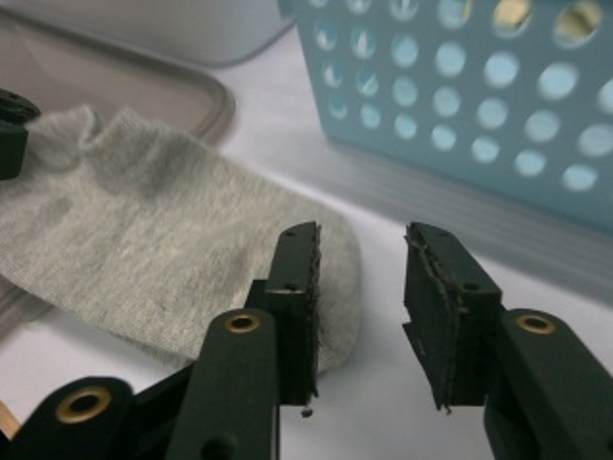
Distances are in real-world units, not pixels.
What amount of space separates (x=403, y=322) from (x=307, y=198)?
6.1 cm

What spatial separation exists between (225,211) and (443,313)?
4.08 inches

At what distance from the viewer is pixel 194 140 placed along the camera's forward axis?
6.72 inches

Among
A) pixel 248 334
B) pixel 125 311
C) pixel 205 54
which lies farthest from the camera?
pixel 205 54

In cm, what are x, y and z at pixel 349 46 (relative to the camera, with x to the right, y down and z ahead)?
(1.5, -6.2, 14.1)

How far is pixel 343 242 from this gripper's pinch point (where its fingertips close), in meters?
0.034

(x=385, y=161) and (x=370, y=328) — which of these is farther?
(x=385, y=161)

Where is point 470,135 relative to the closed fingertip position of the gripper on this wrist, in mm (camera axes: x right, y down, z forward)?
(41, -39, 26)

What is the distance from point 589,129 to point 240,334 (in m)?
0.111

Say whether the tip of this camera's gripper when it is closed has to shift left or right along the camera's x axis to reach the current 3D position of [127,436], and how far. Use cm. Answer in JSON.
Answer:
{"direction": "left", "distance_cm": 3.6}

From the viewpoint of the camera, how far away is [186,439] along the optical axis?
4.5cm

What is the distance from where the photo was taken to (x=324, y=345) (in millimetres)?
112

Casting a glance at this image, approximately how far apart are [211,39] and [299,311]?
20.1 cm

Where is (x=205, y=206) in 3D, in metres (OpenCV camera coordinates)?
(-0.039, -0.009, 0.165)

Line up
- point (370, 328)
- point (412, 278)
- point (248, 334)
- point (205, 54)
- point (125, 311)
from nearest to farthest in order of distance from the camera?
point (248, 334)
point (412, 278)
point (370, 328)
point (125, 311)
point (205, 54)

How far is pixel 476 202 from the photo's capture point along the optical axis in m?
0.154

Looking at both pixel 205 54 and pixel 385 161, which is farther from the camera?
pixel 205 54

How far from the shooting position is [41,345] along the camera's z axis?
15.0 cm

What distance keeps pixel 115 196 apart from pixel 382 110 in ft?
0.360

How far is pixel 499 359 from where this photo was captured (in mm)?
69

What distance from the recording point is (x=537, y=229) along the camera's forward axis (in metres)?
0.142

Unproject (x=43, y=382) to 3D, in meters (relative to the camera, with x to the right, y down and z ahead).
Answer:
(-0.087, 0.050, 0.141)

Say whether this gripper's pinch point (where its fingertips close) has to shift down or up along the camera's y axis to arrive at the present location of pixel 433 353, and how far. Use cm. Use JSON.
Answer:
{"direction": "down", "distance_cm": 1.9}

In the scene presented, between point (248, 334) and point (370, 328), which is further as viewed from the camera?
point (370, 328)

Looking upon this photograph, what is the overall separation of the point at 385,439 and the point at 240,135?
0.147m

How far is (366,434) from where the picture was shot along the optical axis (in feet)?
0.371

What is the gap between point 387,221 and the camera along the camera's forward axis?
0.156 metres
